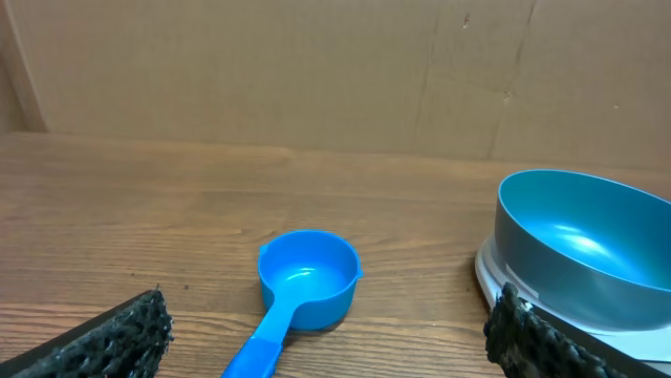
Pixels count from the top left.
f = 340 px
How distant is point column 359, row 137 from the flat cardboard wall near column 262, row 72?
About 19.8 cm.
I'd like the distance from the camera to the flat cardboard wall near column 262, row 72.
Looks like 56.5 cm.
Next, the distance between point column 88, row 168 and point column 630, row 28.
About 86.4 cm.
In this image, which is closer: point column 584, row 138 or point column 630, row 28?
Should be point column 630, row 28.
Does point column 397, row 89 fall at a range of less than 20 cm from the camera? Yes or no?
no
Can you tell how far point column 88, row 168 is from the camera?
It's about 51.1 cm away.
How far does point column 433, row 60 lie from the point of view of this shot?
55.3 cm or so.
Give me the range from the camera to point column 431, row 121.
Roughly 60.2 cm from the viewpoint.
